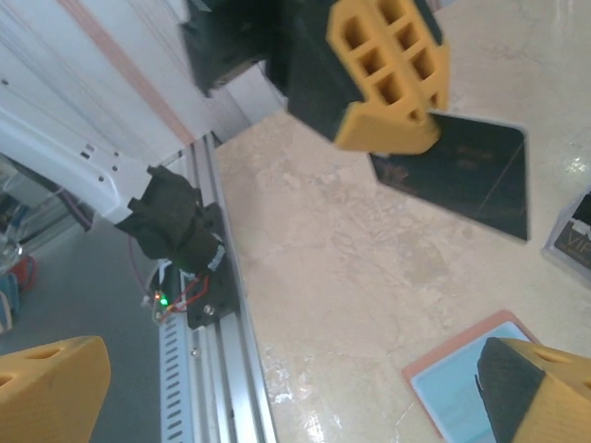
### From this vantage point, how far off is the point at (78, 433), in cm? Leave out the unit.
8.3

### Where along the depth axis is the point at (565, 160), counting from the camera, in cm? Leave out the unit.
37.6

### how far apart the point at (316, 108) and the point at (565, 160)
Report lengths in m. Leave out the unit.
0.343

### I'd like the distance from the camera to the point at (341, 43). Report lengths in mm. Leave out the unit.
131

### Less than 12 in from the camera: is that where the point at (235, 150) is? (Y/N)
N.

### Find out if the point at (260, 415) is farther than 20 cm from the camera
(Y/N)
Y.

